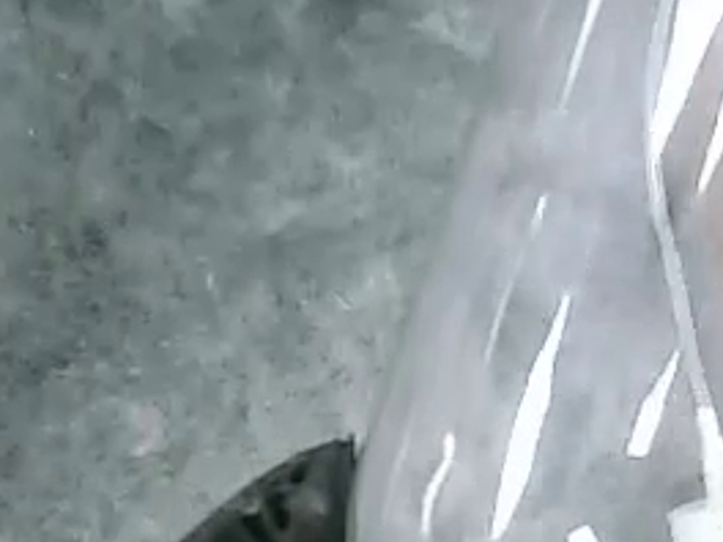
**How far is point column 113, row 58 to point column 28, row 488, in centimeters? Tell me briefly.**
Best guess: 8.3 cm.

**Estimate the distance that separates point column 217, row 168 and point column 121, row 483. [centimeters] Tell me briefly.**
They're about 6.2 cm apart.

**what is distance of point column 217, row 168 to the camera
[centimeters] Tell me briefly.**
Its depth is about 24.7 cm.

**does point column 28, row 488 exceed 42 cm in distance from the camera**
No

